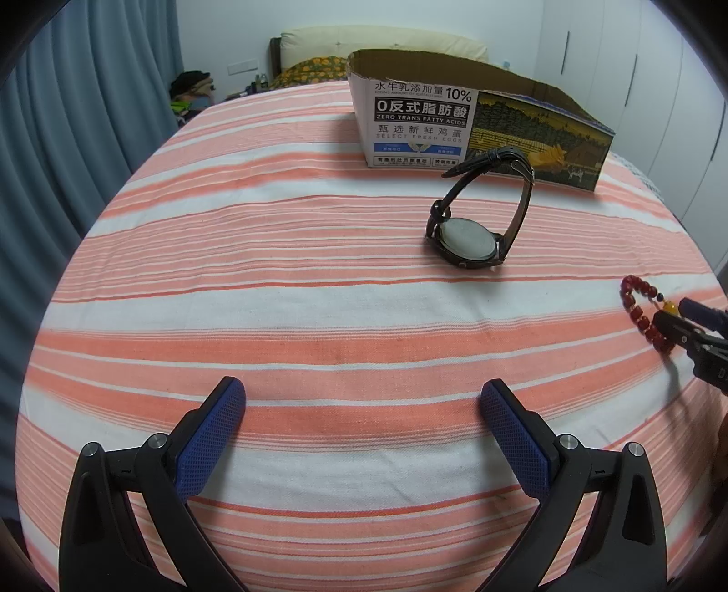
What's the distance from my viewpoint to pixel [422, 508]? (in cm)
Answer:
About 7.4 centimeters.
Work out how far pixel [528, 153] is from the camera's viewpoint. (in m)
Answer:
About 0.181 meters.
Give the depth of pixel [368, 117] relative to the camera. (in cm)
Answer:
About 16.8 centimeters.
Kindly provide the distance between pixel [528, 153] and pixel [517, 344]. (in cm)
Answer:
About 17.5 centimeters.
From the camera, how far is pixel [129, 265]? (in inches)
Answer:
About 5.5 inches.
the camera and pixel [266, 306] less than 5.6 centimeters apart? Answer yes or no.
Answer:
No.
